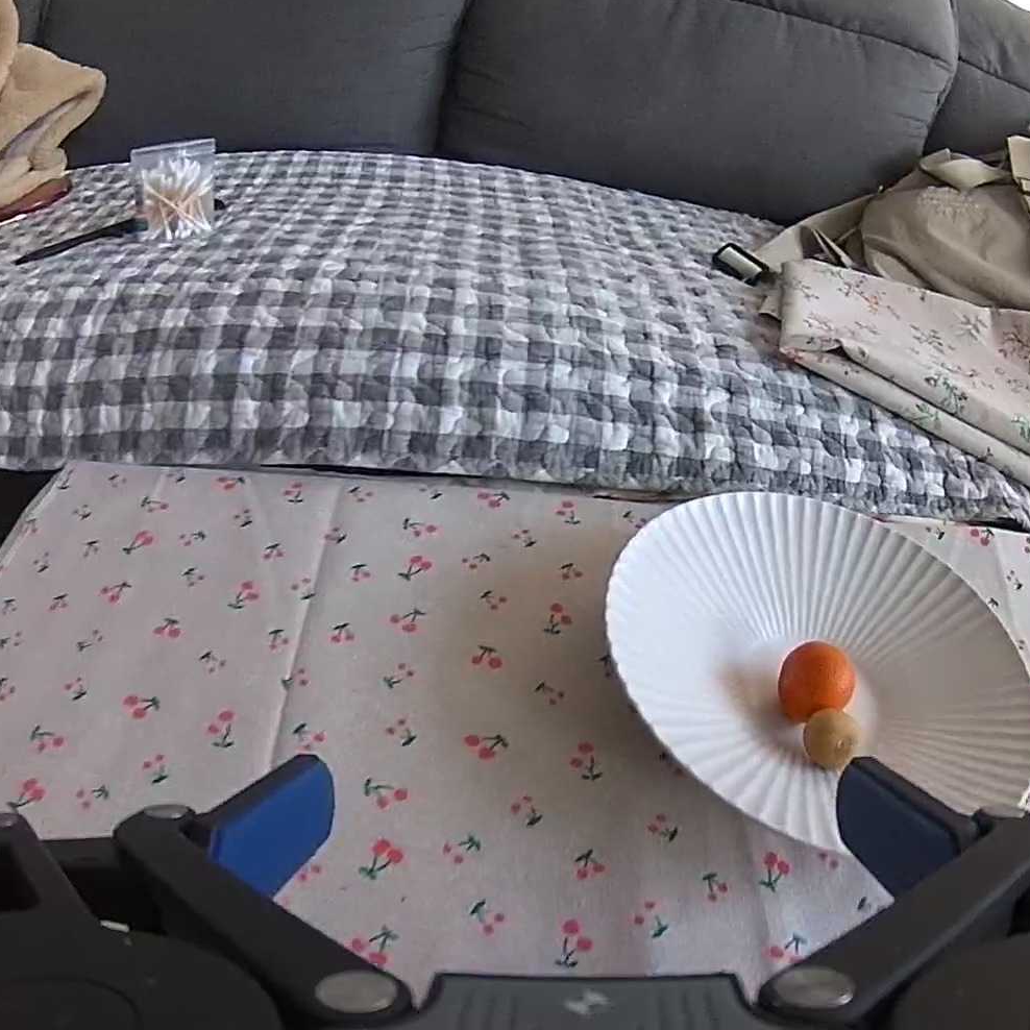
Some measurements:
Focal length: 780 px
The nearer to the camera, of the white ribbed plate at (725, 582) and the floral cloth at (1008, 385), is the white ribbed plate.
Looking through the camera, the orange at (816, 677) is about 326 mm away.
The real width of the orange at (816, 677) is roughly 35 mm.
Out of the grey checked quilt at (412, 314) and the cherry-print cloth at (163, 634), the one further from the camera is the grey checked quilt.
